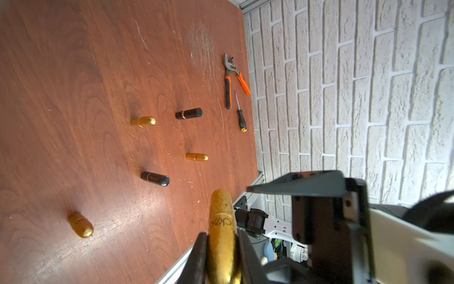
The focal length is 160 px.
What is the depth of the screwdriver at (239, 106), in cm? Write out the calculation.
True size ≈ 15.9 cm
Edge pixels: (236, 91), (244, 131)
Size in the image = √((244 - 236)² + (131 - 91)²) = 41 px
Depth = focal length · true size / size in the image = 160 · 15.9 / 41 = 62.0 cm
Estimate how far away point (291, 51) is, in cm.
64.7
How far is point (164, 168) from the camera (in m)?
0.397
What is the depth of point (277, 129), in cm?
77.0
